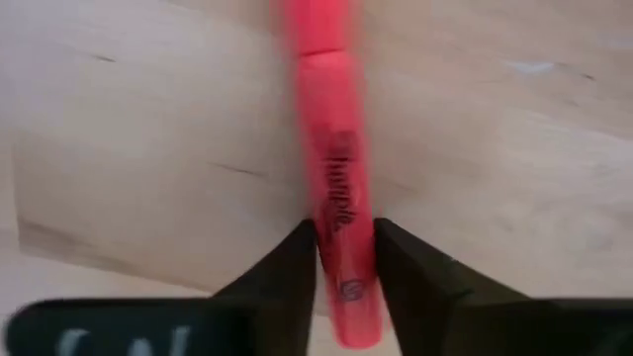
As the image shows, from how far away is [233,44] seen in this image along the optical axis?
0.09m

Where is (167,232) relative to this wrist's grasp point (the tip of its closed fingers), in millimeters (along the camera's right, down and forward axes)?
(-63, -1, 1)

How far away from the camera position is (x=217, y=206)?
106 millimetres

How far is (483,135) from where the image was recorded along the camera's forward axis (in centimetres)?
9.8

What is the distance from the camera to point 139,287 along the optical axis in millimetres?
121

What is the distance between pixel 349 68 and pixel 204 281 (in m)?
0.09

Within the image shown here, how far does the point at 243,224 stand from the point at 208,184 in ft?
0.06

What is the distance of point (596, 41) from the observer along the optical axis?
88 millimetres

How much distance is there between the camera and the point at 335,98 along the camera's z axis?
80mm

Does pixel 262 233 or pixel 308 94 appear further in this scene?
pixel 262 233

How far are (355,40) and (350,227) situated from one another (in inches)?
2.04

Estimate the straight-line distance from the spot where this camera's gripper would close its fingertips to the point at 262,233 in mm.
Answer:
30

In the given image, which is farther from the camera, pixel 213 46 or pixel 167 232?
pixel 167 232

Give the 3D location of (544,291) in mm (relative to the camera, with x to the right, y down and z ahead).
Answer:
(87, 43, 123)

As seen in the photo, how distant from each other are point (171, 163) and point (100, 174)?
0.081 ft

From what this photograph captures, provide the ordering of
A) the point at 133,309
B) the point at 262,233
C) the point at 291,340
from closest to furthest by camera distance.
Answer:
the point at 133,309, the point at 291,340, the point at 262,233

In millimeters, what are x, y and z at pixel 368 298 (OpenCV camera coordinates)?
(15, 36, 98)

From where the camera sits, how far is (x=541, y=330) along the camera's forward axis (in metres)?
0.04

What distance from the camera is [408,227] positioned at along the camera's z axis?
0.363ft

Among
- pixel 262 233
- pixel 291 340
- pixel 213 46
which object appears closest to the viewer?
pixel 291 340

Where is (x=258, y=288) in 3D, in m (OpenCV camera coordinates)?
(-0.012, 0.021, 0.062)

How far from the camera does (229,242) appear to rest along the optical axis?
0.367 feet

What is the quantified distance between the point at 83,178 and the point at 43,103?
0.081ft

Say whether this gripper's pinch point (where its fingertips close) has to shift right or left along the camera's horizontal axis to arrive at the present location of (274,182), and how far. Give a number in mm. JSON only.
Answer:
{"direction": "left", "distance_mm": 25}

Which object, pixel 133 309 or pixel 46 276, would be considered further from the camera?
pixel 46 276

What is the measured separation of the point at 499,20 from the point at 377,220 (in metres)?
0.07

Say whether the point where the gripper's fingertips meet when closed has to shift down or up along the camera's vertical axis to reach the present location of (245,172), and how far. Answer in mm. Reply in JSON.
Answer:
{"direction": "up", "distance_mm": 22}
